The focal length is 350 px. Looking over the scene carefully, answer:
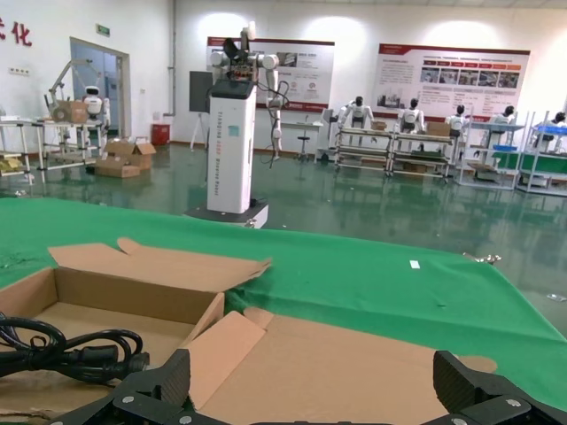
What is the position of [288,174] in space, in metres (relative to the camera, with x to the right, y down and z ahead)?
(0.047, -0.630, 5.525)

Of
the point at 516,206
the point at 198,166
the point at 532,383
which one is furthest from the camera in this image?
the point at 198,166

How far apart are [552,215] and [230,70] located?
4.415m

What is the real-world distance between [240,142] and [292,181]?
2.696 m

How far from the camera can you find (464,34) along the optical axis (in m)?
6.086

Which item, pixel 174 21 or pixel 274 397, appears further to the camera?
pixel 174 21

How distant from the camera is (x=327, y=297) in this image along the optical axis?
1.786ft

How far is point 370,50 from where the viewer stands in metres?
6.347

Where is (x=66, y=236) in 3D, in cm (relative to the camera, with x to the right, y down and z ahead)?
(-44.6, 4.6, 70.3)

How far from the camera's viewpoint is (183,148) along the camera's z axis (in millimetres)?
7418

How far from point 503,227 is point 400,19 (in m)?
4.350

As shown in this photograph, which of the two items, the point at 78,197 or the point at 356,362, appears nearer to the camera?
the point at 356,362

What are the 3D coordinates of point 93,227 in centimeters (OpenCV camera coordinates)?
(-42.2, 3.0, 75.8)

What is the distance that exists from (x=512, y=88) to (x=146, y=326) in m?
7.505

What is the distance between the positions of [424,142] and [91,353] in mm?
6638

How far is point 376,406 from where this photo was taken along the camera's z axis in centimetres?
33.4

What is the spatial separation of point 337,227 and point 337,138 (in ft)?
11.024

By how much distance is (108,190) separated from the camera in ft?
13.510

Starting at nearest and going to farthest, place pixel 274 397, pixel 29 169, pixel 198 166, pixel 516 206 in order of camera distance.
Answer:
pixel 274 397 → pixel 29 169 → pixel 516 206 → pixel 198 166

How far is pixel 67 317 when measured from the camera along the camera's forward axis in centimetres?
44.2

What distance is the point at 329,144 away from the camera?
6672 millimetres

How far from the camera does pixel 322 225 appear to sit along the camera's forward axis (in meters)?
3.460

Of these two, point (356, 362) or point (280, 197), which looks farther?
point (280, 197)
